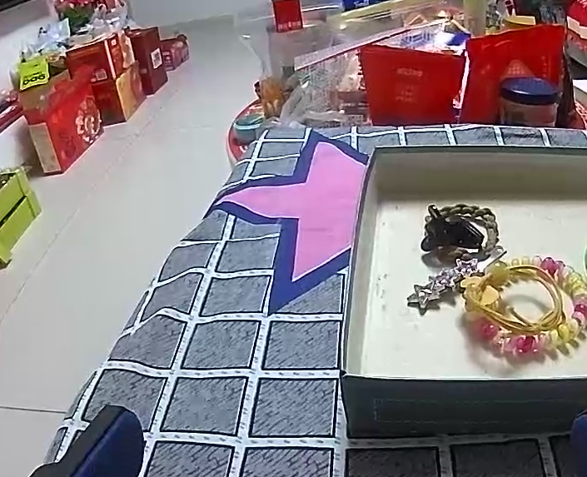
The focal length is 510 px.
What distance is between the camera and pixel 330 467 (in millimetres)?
194

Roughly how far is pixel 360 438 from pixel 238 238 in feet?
0.593

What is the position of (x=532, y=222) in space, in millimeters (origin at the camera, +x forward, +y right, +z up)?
(310, 155, 11)

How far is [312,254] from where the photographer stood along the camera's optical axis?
1.049 feet

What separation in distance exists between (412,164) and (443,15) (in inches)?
31.83

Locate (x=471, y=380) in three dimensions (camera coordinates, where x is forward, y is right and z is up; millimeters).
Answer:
(175, 65, -52)

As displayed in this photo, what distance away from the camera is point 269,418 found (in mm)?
219

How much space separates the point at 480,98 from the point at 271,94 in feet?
1.268

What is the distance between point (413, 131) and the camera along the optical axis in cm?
45.1

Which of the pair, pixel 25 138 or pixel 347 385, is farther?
pixel 25 138

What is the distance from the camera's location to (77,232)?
1.577m

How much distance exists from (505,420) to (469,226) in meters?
0.128

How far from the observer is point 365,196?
30.9cm

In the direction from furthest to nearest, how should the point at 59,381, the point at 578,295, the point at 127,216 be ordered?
1. the point at 127,216
2. the point at 59,381
3. the point at 578,295

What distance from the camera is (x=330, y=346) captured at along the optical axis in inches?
9.87

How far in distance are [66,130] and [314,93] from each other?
1.592 m

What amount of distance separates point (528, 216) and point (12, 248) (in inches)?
65.70

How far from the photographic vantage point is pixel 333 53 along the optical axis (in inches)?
27.05

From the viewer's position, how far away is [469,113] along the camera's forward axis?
0.709 meters

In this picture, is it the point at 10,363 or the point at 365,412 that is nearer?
the point at 365,412

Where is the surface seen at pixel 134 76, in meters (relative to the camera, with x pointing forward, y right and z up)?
(2.574, -0.865, 0.866)

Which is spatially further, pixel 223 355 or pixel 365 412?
pixel 223 355

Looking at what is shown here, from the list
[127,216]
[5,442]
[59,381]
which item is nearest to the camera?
[5,442]
